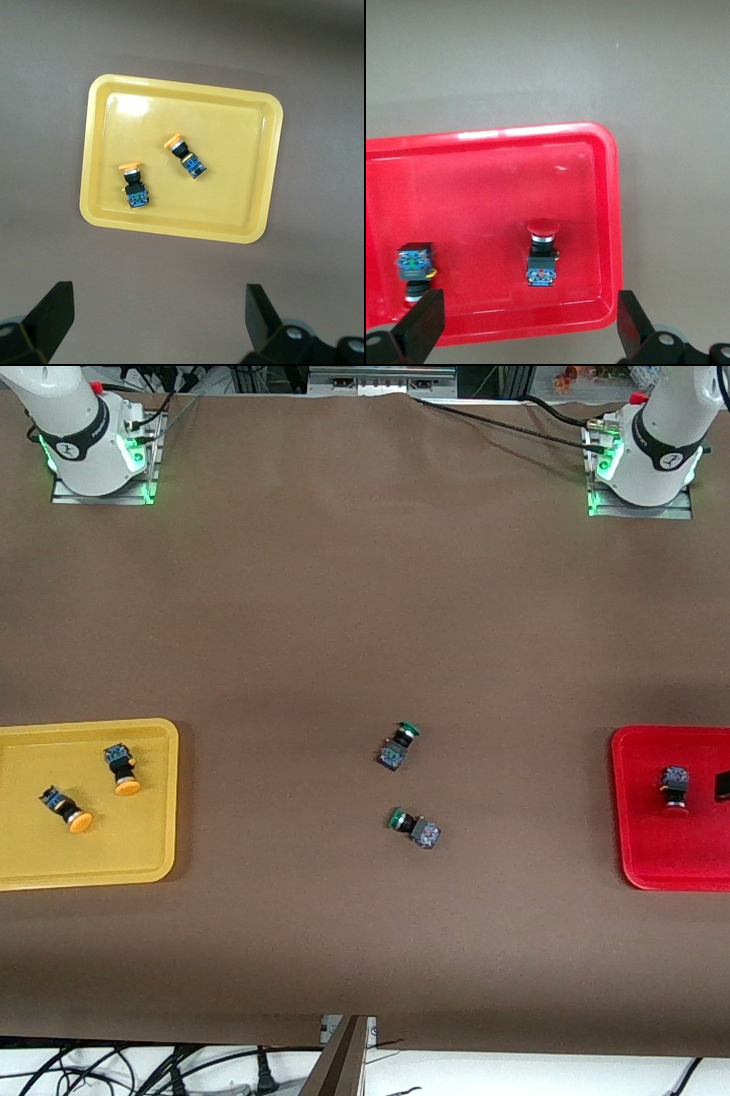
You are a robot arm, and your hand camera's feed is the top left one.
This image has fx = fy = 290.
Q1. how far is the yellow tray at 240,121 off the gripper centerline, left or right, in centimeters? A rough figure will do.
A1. right by 12 cm

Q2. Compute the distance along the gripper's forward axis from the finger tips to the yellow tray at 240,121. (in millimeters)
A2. 381 mm

